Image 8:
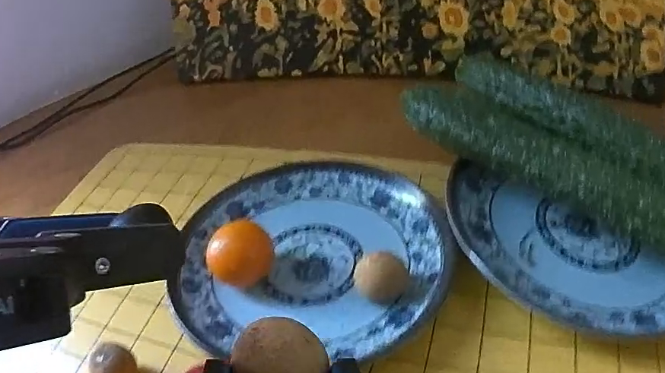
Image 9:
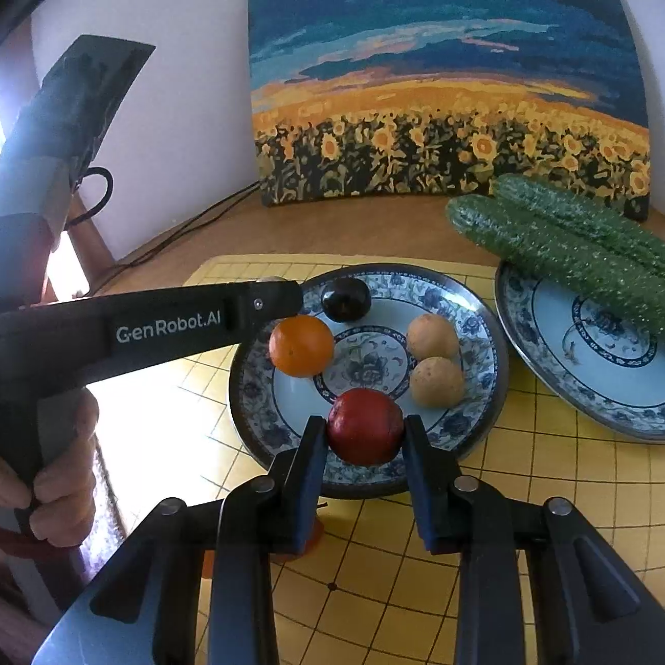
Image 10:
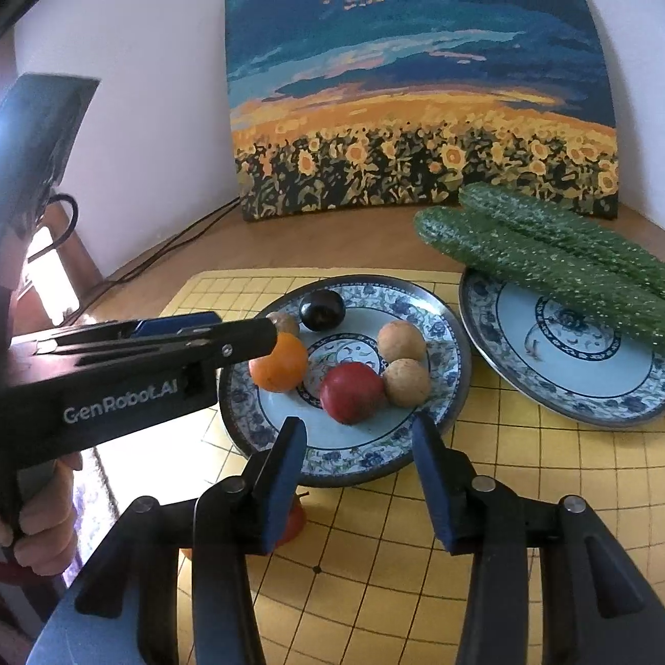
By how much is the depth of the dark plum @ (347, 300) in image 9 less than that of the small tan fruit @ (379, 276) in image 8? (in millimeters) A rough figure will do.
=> 32 millimetres
